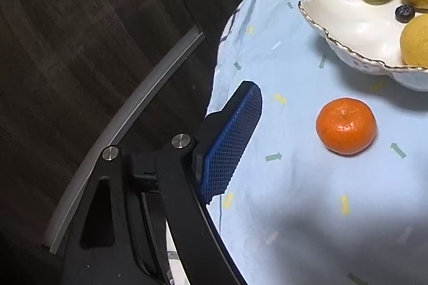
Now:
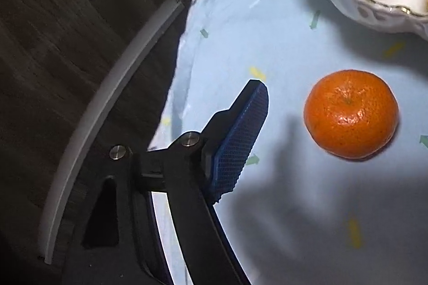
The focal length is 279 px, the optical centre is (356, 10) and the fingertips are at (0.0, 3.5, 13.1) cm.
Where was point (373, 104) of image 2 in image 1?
[360, 119]
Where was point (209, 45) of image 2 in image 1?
[241, 75]
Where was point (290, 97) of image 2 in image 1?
[304, 116]
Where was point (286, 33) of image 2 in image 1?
[300, 70]
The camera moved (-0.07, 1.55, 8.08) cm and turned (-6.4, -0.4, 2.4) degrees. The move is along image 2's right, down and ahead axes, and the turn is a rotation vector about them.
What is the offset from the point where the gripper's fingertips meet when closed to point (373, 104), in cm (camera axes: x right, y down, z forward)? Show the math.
Same point in image 1: (360, 119)
Lens distortion: too large to triangulate
Depth ≈ 12.0 cm
Right of the camera ≈ 0.7 cm
Down from the camera ≈ 4.2 cm
From the fingertips = (right, down, depth) - fingertips = (0.7, 4.2, 12.0) - (0.0, 3.5, 13.1) = (0.7, 0.7, -1.1) cm
Between the fingers? yes
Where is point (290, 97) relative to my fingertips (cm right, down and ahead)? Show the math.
Same point in image 1: (304, 116)
Lens distortion: small
With the camera's turn undone = (304, 116) rotated by (6.4, 0.4, -2.4) degrees = (311, 83)
Parallax in x = 311 - 290 = 21 px
Pixels from centre = 311 - 356 = -45 px
Depth = (focal length · move right - pixels from centre · move ahead) / parallax = (279 · (-0.07) - (-45) · 8.08) / 21 = (-19.53 - (-363.6)) / 21 = 344.07 / 21 = 16.4 cm
Right of the camera ≈ -4.1 cm
Down from the camera ≈ 5.4 cm
From the fingertips = (right, down, depth) - fingertips = (-4.1, 5.4, 16.4) - (0.0, 3.5, 13.1) = (-4.1, 1.9, 3.3) cm
Between the fingers? no
